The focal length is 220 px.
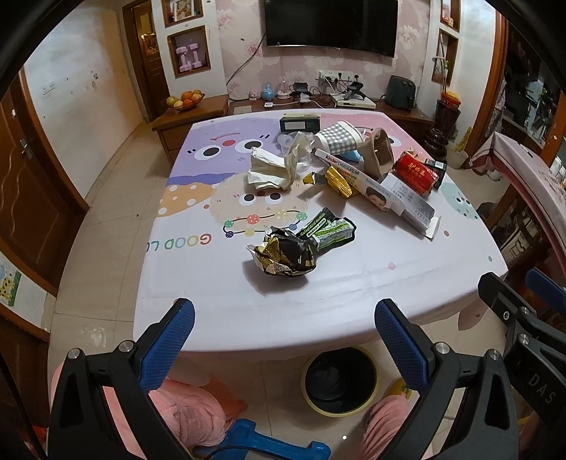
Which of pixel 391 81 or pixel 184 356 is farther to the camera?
pixel 391 81

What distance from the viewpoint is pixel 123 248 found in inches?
44.41

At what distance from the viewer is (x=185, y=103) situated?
1.125 meters

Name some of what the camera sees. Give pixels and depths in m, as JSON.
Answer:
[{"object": "crumpled foil wrapper", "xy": [283, 253], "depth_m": 0.238}, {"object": "tablecloth", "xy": [198, 283], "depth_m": 0.274}, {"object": "gold wrapper", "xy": [338, 180], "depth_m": 0.313}, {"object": "crumpled white paper", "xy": [274, 166], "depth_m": 0.364}, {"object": "green snack packet", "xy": [327, 230], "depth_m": 0.288}]

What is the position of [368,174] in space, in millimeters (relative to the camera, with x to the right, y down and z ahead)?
(167, -126, 389)

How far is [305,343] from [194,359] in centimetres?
14.6

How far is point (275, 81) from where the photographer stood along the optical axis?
142.1cm

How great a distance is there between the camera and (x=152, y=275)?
11.05 inches

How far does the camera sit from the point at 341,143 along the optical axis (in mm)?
376

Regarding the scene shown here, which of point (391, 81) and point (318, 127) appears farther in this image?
point (391, 81)

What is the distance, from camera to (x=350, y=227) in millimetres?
293

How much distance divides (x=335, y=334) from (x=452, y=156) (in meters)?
2.167

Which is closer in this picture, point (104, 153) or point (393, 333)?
point (393, 333)

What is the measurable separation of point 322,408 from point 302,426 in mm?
231

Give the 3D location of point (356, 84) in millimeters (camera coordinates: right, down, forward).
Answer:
(573, -1198, 1303)

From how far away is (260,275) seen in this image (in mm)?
279

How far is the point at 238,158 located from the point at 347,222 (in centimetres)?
27.8

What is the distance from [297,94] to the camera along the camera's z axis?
1.375 metres
